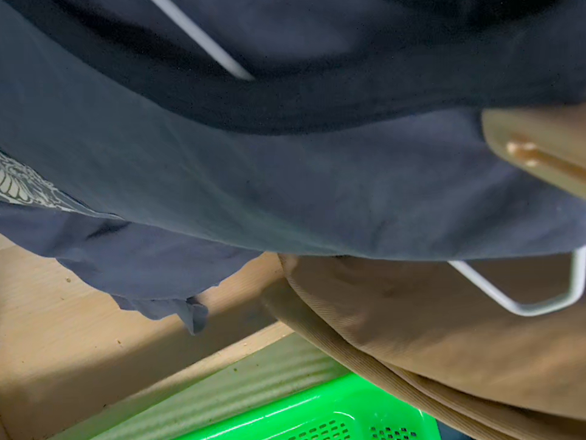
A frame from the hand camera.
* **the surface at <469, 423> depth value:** 19.9 cm
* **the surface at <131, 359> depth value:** 37.4 cm
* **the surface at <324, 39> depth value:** 10.8 cm
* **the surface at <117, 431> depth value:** 35.5 cm
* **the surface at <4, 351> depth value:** 35.5 cm
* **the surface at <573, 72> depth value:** 7.1 cm
